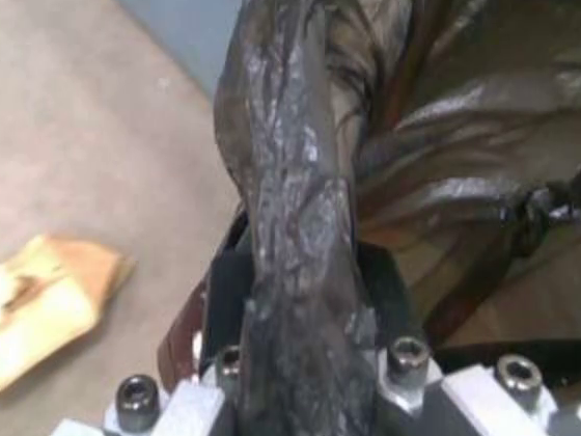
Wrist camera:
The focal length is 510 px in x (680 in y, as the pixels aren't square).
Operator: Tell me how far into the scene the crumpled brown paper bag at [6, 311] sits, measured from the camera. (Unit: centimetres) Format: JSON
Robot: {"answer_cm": 40.4}
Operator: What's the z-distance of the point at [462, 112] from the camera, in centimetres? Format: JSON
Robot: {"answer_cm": 18.6}
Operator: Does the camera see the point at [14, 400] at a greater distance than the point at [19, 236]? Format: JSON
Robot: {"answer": false}
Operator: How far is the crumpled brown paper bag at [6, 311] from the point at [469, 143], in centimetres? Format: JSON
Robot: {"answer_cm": 37.8}
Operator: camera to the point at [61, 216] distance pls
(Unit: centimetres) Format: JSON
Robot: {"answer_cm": 50.6}
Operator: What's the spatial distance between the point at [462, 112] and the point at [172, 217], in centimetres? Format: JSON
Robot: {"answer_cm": 41.8}
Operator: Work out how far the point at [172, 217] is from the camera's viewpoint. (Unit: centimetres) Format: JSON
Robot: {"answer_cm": 55.6}
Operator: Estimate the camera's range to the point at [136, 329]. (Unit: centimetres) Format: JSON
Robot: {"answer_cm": 48.3}
